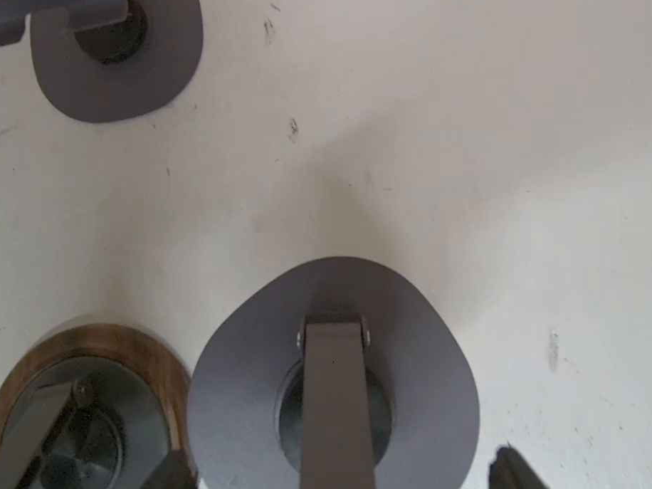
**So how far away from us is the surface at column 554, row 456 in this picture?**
about 19.9 cm

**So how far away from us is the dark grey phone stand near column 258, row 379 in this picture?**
about 14.7 cm

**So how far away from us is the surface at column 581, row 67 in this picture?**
about 20.5 cm

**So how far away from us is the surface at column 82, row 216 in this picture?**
about 21.8 cm

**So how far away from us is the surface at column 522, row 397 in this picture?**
about 20.0 cm

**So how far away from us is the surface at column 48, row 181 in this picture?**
about 22.0 cm

